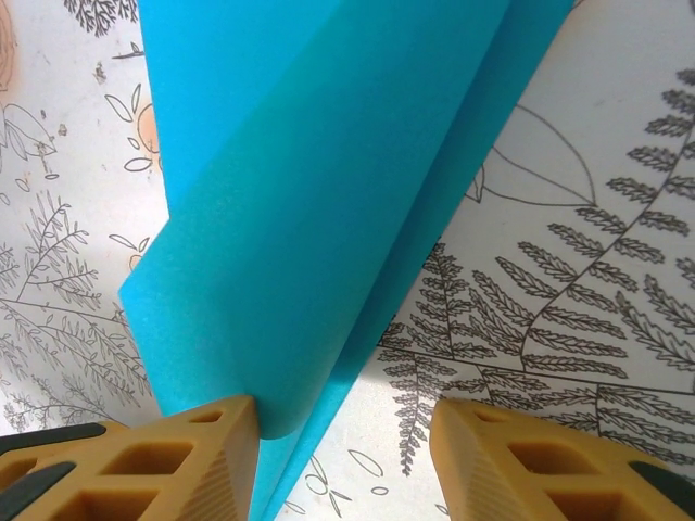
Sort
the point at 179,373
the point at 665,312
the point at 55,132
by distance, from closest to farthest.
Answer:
the point at 665,312 < the point at 179,373 < the point at 55,132

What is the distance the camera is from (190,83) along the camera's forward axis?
0.09m

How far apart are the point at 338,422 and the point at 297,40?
85 millimetres

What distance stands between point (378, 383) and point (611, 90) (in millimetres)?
70

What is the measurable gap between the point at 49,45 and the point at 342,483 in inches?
5.56

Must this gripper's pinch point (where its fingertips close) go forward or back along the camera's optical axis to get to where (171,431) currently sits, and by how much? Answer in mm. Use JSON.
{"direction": "back", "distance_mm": 19}

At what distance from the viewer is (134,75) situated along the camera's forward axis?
10.3 cm

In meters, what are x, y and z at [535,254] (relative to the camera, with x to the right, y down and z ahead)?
(0.032, -0.001, 0.072)

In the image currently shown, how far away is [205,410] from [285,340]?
2.0cm

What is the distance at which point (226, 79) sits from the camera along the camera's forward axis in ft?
0.28

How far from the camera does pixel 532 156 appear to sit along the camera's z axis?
0.07m

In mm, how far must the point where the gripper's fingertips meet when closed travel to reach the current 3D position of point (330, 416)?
13

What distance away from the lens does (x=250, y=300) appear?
81 mm

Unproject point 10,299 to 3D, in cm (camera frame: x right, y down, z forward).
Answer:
(-13.8, 1.6, 17.2)

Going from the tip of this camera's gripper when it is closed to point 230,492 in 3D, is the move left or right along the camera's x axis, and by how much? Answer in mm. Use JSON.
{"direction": "left", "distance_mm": 21}

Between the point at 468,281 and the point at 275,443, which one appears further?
the point at 275,443

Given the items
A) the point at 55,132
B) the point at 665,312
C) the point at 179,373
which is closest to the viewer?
the point at 665,312

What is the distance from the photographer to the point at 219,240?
0.08 metres

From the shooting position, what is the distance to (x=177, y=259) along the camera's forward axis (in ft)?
0.28

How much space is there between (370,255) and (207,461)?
4.3 centimetres

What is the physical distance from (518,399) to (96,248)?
0.13 meters

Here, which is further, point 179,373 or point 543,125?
point 179,373

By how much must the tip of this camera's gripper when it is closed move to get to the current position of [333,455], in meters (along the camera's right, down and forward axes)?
(-0.004, 0.016, 0.017)

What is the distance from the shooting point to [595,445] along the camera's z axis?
0.07 meters

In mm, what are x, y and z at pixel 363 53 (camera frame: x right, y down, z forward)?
(2, -31, 64)

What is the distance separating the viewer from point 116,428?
14.4cm

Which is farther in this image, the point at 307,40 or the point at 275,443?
the point at 275,443
